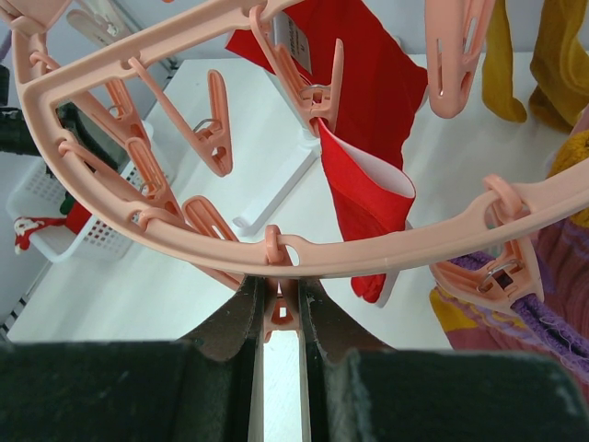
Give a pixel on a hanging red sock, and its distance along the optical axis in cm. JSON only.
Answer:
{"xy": [366, 178], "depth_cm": 15.9}

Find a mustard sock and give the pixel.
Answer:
(544, 55)

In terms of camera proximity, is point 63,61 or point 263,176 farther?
point 63,61

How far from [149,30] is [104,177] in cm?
6.4

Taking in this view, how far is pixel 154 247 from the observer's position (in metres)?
0.128

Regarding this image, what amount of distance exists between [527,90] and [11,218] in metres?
0.951

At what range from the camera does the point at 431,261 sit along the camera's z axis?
101 mm

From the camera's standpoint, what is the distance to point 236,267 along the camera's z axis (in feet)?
0.388

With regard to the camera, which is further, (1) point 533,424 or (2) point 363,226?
(2) point 363,226

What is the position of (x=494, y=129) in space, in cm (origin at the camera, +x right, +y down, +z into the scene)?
(24.2, -11.4, 43.2)

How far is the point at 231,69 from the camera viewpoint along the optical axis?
746 mm

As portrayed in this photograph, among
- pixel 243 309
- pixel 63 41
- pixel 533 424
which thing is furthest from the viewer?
pixel 63 41

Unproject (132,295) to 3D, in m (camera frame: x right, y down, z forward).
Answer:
(-0.263, 0.116, 0.585)

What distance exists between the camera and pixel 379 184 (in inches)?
6.36

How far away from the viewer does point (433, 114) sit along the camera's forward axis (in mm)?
482

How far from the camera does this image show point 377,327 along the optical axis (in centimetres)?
39.0

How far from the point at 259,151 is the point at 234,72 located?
24.3 centimetres

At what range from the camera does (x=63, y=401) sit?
31 millimetres

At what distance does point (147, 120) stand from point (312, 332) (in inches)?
32.84
